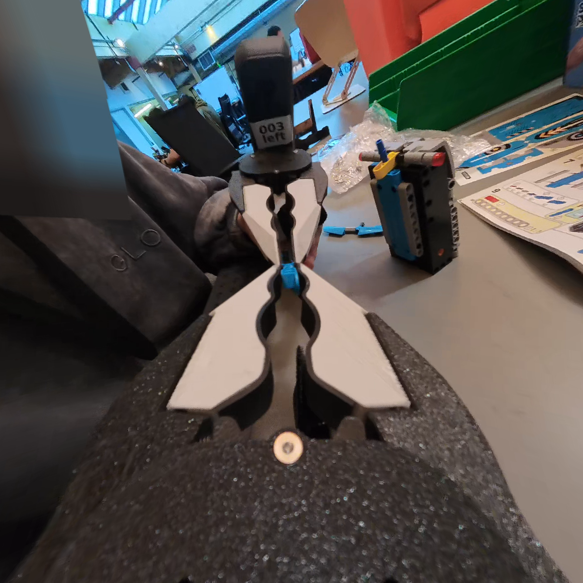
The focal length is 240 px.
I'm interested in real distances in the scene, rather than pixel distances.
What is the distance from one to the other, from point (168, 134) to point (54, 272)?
1140 millimetres

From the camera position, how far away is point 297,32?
329.6cm

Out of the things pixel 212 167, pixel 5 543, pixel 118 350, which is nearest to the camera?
pixel 5 543

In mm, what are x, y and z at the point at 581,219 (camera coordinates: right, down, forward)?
(225, -56, 189)

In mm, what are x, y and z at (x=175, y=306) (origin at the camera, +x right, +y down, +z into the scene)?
(-160, 20, 337)

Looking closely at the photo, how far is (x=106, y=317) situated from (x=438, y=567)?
30.2cm

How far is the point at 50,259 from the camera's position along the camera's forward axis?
21.2 centimetres

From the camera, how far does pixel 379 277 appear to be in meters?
0.264

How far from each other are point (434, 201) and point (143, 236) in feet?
1.081

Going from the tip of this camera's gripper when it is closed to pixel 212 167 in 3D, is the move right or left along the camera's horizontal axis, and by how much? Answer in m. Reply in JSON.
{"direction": "left", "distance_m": 0.382}

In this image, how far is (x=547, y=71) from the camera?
14.26 inches

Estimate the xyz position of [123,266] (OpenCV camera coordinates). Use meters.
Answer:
(-0.194, -0.029, 0.282)

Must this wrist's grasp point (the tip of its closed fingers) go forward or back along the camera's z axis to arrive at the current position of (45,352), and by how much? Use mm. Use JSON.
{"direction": "forward", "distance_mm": 53}

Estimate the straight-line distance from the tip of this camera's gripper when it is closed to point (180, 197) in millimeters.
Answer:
329

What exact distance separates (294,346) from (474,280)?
0.174 metres

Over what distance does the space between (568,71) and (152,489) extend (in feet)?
1.945

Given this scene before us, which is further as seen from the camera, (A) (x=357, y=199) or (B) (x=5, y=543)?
(A) (x=357, y=199)

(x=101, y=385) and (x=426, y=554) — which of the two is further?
(x=101, y=385)

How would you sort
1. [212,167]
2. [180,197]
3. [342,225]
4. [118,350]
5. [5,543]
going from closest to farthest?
[5,543]
[118,350]
[342,225]
[180,197]
[212,167]

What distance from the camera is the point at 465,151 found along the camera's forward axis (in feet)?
0.989

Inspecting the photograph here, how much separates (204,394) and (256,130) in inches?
9.91

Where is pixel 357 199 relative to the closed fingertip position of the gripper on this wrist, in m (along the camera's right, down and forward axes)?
(0.107, -0.133, 0.243)

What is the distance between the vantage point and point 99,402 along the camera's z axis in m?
0.221

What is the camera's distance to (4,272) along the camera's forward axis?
0.618ft

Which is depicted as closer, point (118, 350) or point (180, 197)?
point (118, 350)

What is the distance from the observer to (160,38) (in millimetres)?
4758

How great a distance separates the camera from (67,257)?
0.226 metres
